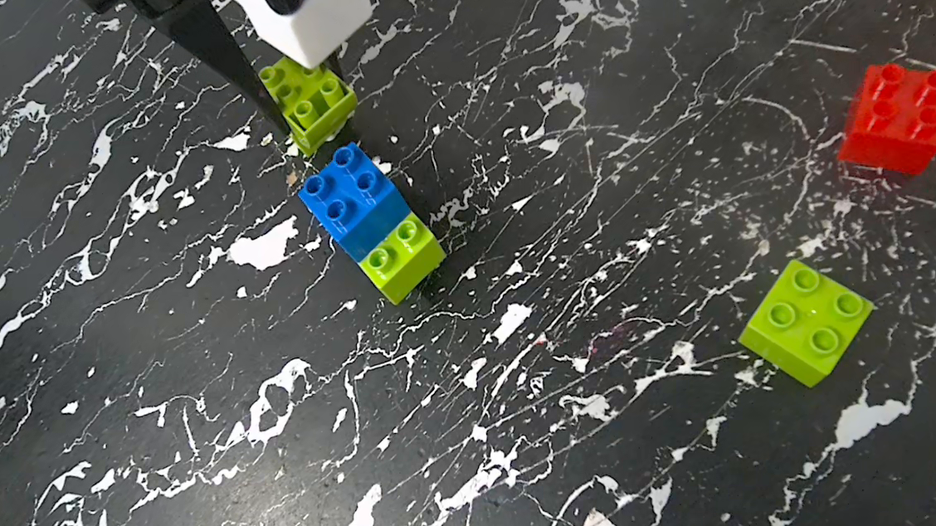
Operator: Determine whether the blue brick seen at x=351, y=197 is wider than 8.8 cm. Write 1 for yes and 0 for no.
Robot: 0
